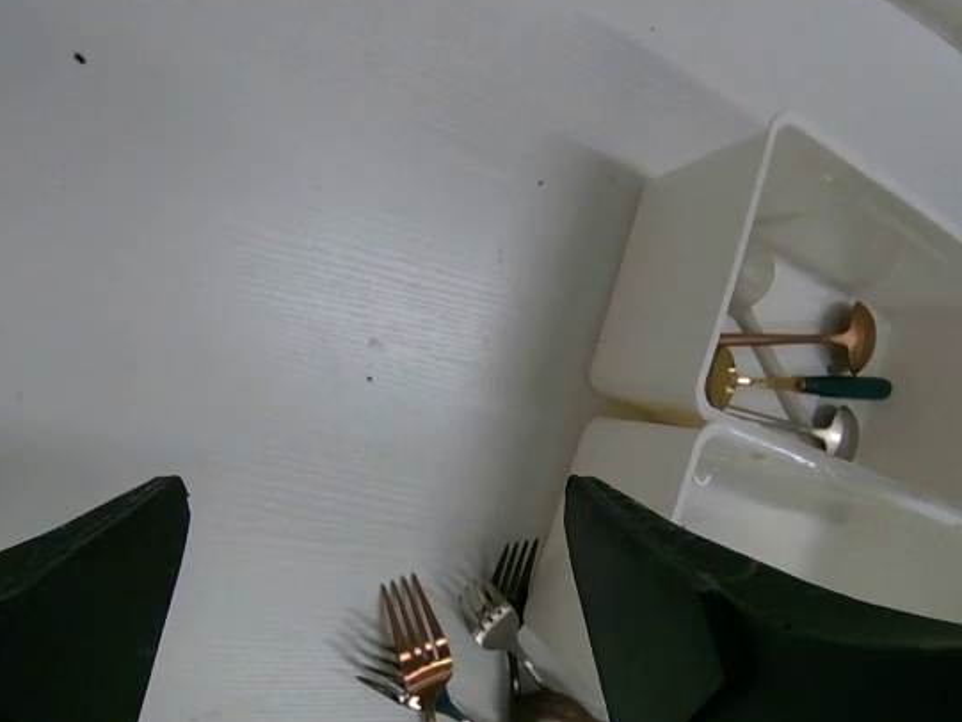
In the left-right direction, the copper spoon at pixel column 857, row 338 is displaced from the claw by 303 mm right.
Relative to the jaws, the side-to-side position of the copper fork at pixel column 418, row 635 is 16 mm right.
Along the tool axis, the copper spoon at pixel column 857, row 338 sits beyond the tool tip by 235 mm.
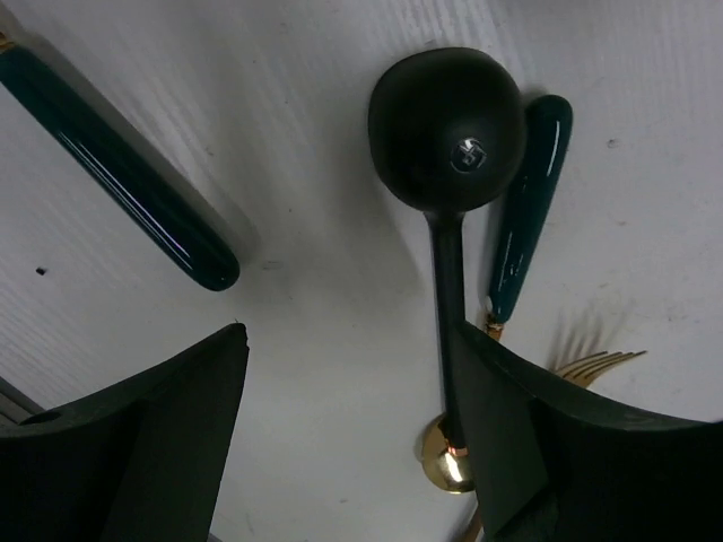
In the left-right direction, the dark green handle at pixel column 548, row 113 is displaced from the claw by 60 mm right.
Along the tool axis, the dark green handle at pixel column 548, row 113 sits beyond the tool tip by 39 mm.
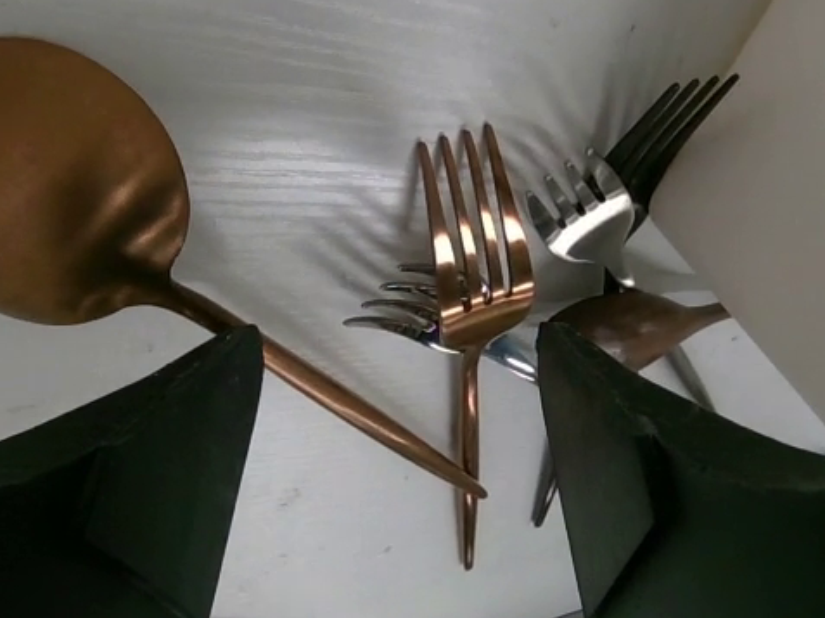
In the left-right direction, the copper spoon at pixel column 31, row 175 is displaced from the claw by 61 mm left.
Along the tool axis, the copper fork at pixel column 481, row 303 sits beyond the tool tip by 19 mm.
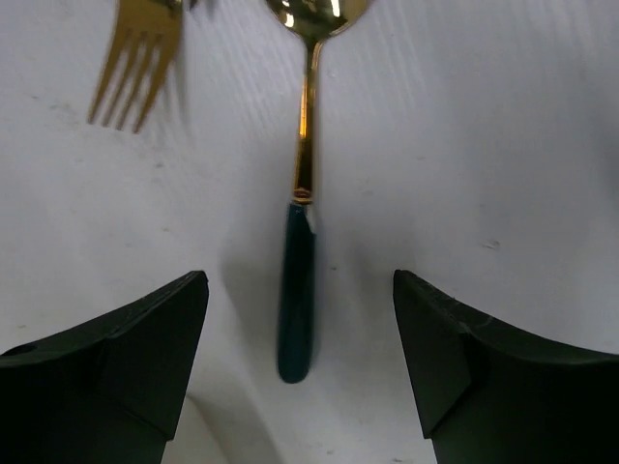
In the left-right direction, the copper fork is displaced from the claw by 50 mm left.
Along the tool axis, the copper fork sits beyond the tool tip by 57 mm.
